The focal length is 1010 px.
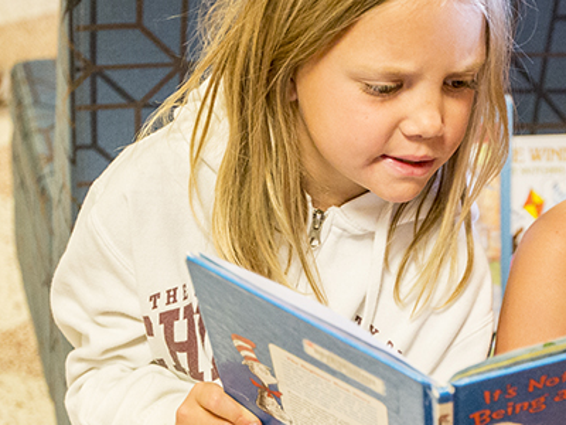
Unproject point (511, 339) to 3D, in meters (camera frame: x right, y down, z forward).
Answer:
(0.20, 0.11, 0.87)

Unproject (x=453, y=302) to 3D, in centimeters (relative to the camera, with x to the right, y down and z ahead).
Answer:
(15, 8, 87)

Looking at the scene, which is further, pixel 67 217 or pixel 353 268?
pixel 67 217

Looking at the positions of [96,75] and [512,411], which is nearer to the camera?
[512,411]

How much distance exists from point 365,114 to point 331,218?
15 cm

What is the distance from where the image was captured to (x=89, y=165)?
1.05m

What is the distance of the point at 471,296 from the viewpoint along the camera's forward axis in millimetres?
883

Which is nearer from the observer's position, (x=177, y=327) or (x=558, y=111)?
(x=177, y=327)

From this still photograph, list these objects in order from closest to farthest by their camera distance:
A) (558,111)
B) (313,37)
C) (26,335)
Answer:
(313,37)
(558,111)
(26,335)

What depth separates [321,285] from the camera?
876 mm

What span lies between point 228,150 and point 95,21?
261 mm

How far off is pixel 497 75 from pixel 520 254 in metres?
0.19

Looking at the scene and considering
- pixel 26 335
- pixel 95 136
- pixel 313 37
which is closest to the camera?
pixel 313 37

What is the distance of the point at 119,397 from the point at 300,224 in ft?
0.70

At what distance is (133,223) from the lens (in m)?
0.84

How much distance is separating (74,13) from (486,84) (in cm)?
43

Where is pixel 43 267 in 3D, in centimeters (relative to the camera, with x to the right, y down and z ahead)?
(-29, 7, 122)

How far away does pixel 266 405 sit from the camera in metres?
0.71

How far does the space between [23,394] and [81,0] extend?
0.69 m

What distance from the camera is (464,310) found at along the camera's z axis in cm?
88

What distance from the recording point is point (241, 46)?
0.77 metres

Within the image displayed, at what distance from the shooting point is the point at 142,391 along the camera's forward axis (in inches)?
33.8

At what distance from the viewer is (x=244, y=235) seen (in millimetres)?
830
